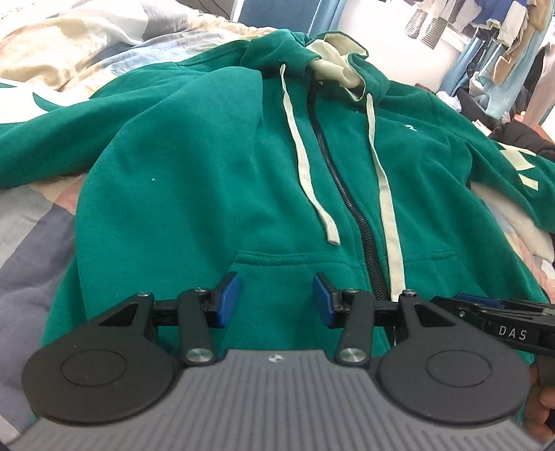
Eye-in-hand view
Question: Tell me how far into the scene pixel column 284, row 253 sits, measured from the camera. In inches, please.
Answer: 7.4

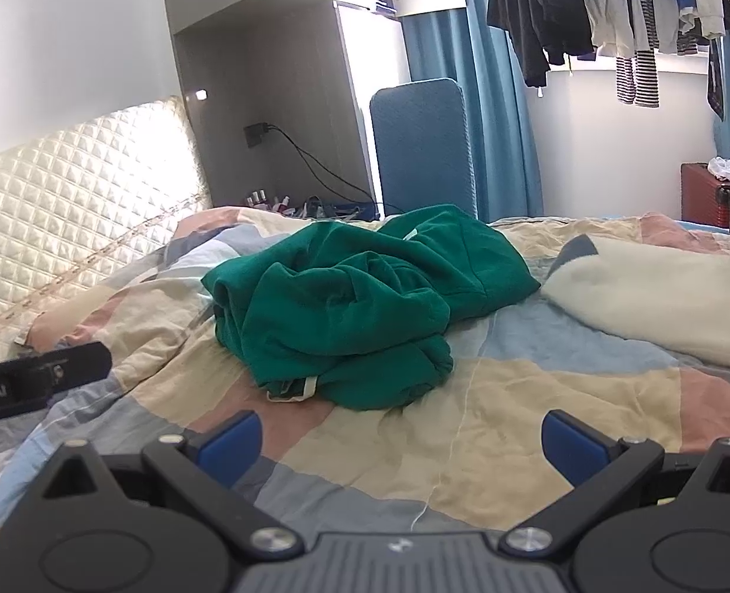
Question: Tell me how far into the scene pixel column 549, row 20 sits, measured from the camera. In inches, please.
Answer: 41.4

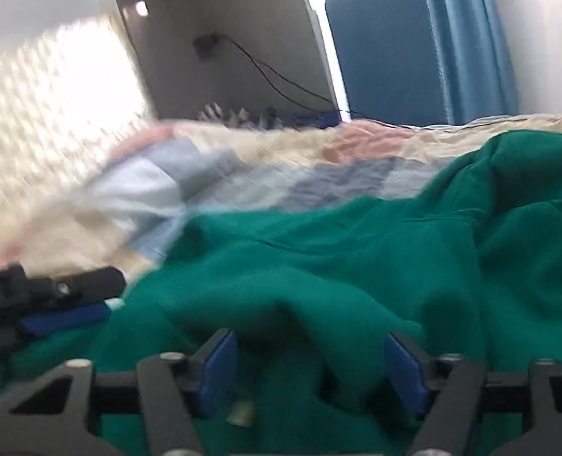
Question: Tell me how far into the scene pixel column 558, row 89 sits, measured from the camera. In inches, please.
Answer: 73.1

